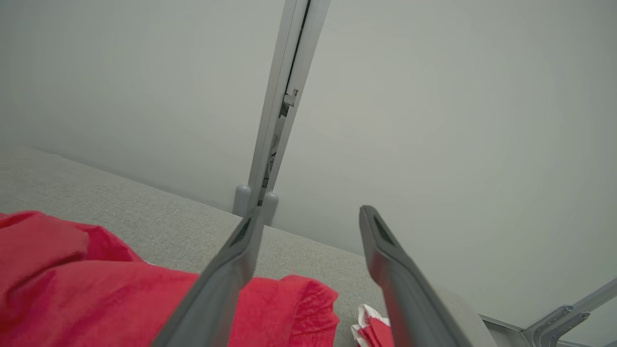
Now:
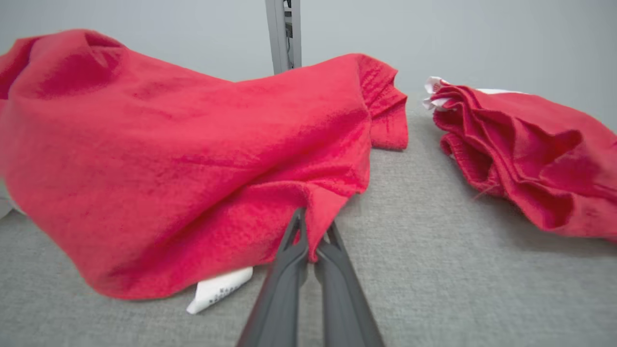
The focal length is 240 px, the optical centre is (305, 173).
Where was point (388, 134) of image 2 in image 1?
out of view
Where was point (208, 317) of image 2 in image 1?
out of view
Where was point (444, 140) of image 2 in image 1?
out of view
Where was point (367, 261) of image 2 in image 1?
out of view
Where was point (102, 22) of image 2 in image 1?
[91, 70]
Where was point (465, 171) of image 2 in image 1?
out of view
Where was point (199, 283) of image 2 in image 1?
out of view
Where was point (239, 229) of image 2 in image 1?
out of view
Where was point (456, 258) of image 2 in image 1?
out of view
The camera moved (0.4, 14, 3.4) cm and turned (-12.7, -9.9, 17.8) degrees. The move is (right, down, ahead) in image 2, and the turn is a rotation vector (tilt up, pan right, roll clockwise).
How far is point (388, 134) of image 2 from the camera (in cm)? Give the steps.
Match in image 1: out of view, so can't triangulate
Depth by eye ≈ 19.1 cm
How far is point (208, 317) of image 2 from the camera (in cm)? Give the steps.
Match in image 1: out of view, so can't triangulate
Depth by eye ≈ 10.6 cm
